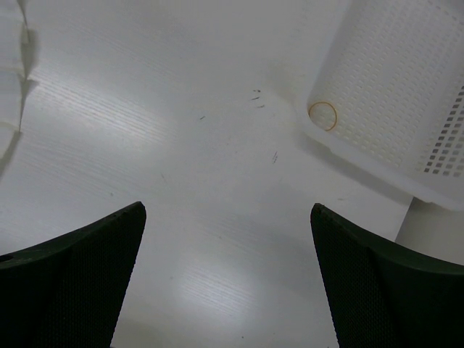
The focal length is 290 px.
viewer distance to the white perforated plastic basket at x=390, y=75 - 42.6 cm
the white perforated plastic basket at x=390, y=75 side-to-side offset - right 23.3 cm
